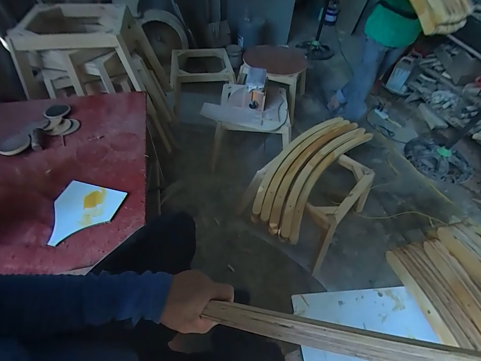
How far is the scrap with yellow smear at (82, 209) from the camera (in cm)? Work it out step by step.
Edge pixels: (54, 201), (123, 200)
True size ~ 19.4 cm
Apparent size = sqrt((123 - 54)**2 + (201 - 200)**2) = 69 px
Focal length ~ 250 px
Distance = focal length * true size / apparent size = 250 * 19.4 / 69 = 70.3 cm
